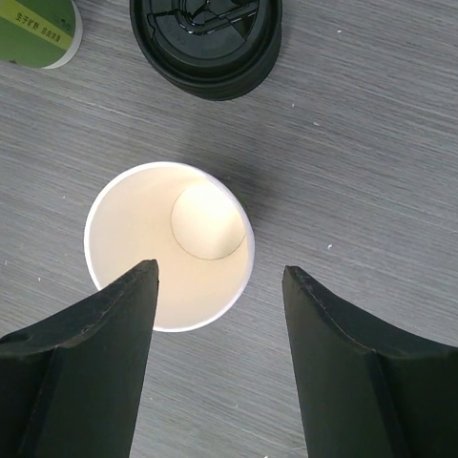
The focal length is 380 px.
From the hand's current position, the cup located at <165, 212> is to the left.
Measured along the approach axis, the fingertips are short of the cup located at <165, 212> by one hundred six millimetres.
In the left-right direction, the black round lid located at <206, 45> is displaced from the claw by nine millimetres left.
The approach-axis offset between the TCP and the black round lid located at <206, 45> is one hundred thirty-one millimetres.
